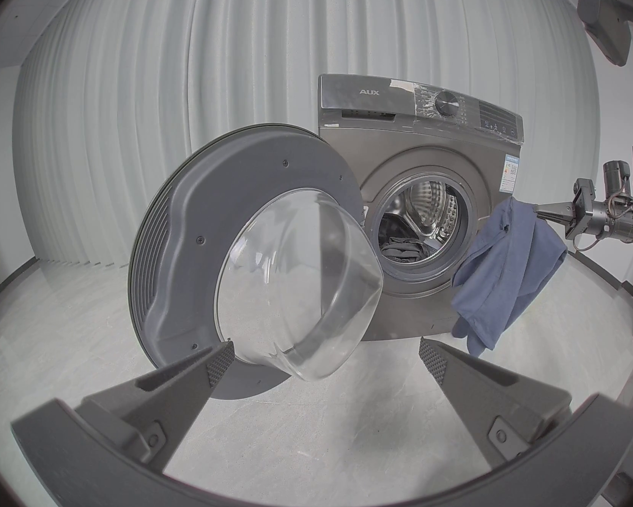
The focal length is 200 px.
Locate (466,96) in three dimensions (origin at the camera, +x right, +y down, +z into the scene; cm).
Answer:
(36.8, -38.5, 31.9)

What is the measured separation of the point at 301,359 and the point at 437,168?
514mm

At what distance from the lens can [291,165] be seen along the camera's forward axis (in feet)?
0.745

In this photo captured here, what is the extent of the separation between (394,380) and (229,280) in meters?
0.658

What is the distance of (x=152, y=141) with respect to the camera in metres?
0.777

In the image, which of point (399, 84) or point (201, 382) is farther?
point (399, 84)

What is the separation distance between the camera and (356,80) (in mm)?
332

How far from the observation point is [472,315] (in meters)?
0.322

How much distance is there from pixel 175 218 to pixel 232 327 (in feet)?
0.451

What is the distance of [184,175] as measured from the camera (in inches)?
5.95

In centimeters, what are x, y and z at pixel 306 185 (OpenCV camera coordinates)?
(-1.4, -9.2, 26.1)

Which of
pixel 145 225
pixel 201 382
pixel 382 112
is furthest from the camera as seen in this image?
pixel 382 112

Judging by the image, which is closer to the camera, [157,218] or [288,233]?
[157,218]

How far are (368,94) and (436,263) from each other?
53.0cm

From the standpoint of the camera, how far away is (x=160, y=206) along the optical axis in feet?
0.480

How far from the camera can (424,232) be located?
0.820 meters

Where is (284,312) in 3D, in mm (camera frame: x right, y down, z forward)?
(-36, 67, 219)

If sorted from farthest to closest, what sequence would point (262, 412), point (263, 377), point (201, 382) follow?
point (262, 412), point (263, 377), point (201, 382)

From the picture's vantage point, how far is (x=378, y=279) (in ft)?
1.143

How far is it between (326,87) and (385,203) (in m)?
0.305

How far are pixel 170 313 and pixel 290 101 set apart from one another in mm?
971

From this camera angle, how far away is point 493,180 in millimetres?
411

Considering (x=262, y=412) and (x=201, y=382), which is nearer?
(x=201, y=382)
